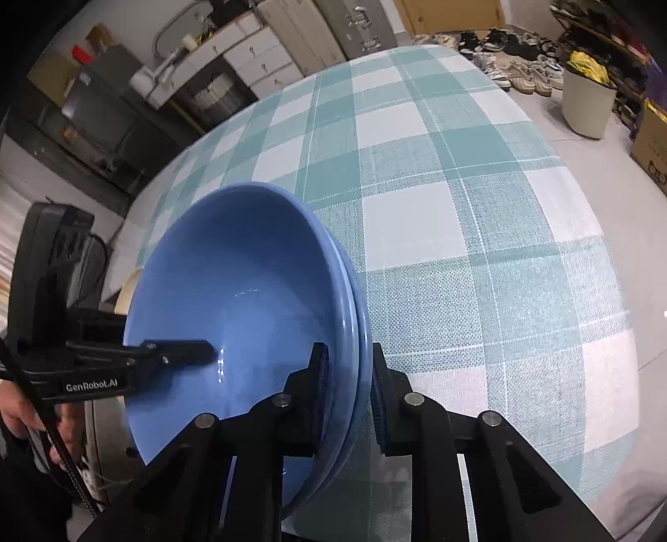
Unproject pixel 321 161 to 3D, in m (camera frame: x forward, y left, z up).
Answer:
(0.260, 0.027, 0.141)

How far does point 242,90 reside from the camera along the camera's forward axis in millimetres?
1319

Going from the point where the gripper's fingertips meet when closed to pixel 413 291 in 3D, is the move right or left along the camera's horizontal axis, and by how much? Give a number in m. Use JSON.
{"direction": "right", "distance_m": 0.046}

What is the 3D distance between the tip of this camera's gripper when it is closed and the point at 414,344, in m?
0.05

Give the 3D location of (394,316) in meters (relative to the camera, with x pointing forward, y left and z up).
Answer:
(0.172, -0.033, -0.019)

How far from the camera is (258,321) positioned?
0.17 meters

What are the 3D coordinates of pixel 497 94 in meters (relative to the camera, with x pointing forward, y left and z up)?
(0.202, -0.185, 0.236)

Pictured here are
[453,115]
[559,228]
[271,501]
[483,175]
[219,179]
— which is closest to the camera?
[271,501]

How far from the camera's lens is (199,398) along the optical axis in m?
0.15

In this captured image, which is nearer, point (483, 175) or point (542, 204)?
point (542, 204)

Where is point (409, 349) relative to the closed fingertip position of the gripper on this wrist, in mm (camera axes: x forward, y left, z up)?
(31, -41, -3)

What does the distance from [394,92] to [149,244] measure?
20.04 inches

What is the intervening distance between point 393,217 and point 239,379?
171 mm

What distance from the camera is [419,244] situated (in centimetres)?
18.2

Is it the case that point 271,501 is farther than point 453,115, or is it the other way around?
point 453,115

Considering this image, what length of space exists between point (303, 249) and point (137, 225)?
3.386 feet

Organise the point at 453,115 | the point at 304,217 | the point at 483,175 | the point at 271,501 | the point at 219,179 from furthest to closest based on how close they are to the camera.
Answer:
the point at 219,179 → the point at 453,115 → the point at 483,175 → the point at 304,217 → the point at 271,501

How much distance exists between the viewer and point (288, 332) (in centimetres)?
16.2

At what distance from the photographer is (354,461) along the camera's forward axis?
144 mm

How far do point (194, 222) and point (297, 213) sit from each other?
0.08 m

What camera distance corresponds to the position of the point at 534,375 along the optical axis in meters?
0.12

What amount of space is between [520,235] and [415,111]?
19.1 cm

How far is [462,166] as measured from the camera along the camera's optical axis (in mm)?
189

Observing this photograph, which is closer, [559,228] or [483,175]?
[559,228]

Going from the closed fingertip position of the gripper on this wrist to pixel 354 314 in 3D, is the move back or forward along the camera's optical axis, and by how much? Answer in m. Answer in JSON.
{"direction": "back", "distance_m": 0.046}

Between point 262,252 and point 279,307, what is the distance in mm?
38

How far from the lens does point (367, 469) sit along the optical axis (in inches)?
5.48
